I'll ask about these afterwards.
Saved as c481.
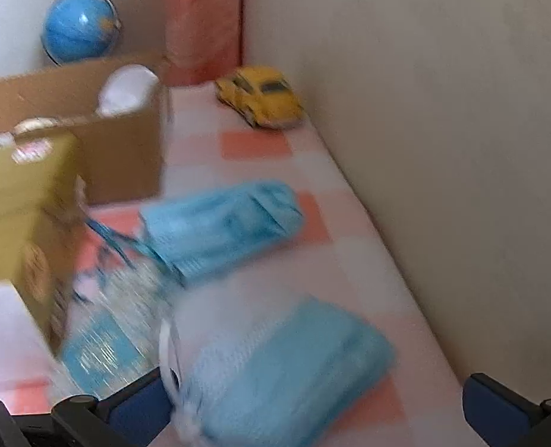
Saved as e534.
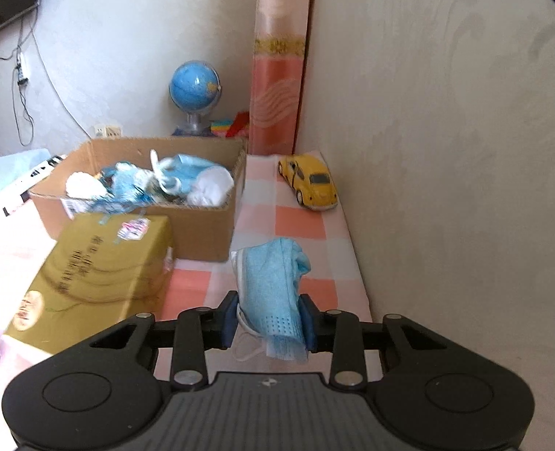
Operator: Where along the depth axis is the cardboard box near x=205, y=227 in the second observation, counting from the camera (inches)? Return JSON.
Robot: {"estimate_in": 8.6}
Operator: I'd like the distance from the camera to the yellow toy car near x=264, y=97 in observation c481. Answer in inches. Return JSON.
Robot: {"estimate_in": 14.6}
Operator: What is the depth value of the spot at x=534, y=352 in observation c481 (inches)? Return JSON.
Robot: {"estimate_in": 5.3}
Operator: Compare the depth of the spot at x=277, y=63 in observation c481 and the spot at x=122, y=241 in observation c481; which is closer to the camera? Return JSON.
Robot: {"estimate": "spot at x=122, y=241 in observation c481"}
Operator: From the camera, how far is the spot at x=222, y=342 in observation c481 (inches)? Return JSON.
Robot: {"estimate_in": 5.7}
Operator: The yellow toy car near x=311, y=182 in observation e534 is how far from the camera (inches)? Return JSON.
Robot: {"estimate_in": 12.7}
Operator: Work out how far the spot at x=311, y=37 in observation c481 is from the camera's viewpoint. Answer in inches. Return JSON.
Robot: {"estimate_in": 15.0}
